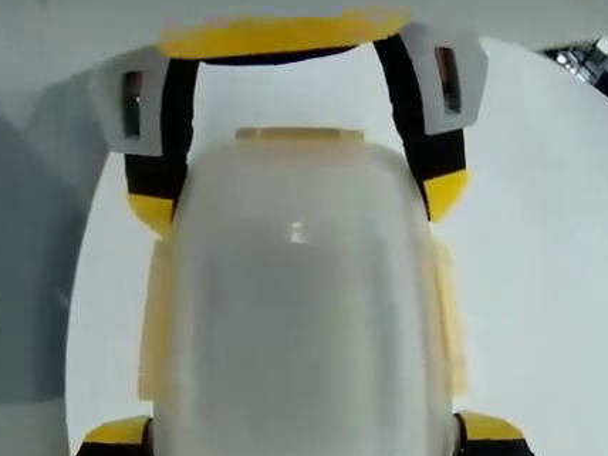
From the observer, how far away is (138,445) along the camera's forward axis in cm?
6.2

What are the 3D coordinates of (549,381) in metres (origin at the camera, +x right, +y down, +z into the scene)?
(0.186, 0.104, 0.147)

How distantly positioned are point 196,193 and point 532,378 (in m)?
0.241

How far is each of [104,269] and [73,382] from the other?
0.087 metres

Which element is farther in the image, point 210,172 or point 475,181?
point 475,181

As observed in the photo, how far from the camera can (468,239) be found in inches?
7.90

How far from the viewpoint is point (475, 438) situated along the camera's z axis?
6.8 cm

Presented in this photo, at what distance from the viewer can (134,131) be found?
93 millimetres

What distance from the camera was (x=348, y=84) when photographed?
286mm

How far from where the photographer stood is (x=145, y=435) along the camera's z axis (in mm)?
69

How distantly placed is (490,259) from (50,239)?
14.05 inches

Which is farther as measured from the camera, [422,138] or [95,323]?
[95,323]

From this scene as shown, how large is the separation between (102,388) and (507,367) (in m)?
0.275

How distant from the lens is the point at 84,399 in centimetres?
13.8

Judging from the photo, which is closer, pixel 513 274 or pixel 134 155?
pixel 134 155

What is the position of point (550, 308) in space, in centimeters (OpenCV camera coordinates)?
(19.9, 5.5, 17.5)

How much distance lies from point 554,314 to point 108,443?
287 mm

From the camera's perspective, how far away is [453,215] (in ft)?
0.691

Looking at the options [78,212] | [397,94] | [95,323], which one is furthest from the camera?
[78,212]

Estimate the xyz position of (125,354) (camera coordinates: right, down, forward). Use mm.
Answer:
(-115, 77, 156)

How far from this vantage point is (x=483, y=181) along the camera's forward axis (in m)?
0.231

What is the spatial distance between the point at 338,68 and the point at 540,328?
31.7 cm

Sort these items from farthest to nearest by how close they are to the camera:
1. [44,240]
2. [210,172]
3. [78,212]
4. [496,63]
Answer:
[496,63] > [78,212] > [44,240] > [210,172]
